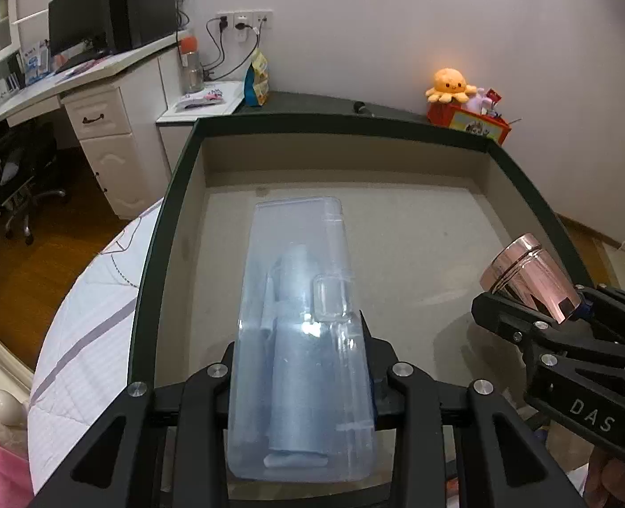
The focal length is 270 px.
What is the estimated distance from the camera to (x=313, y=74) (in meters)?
0.998

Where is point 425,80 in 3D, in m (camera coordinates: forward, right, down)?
(0.948, 0.499, -0.753)

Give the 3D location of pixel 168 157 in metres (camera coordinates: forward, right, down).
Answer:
(0.961, -0.590, -0.394)

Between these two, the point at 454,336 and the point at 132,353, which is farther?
the point at 454,336

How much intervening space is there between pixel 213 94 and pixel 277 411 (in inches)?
43.97

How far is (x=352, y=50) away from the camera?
89.1 centimetres

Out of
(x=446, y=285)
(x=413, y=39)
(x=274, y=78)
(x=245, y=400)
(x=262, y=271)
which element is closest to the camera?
(x=245, y=400)

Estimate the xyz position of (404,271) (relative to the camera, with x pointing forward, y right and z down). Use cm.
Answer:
(18.0, 6.3, 1.2)

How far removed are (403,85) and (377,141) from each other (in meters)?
1.060

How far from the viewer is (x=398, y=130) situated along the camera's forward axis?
210mm

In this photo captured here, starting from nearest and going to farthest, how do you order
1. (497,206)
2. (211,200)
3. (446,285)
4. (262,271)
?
(262,271), (446,285), (211,200), (497,206)

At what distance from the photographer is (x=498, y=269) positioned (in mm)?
120

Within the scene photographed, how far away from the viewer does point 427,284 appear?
17.5 centimetres

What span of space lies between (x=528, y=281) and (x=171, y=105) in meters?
1.201

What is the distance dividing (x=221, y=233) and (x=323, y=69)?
1.110 m

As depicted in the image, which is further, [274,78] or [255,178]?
[274,78]

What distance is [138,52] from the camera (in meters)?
0.571

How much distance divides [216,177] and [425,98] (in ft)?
3.897

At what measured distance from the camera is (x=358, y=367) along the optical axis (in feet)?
0.241

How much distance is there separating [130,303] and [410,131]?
0.837 feet

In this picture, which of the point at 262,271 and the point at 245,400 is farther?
the point at 262,271

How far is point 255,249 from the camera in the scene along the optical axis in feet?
0.349

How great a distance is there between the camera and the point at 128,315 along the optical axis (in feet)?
0.465
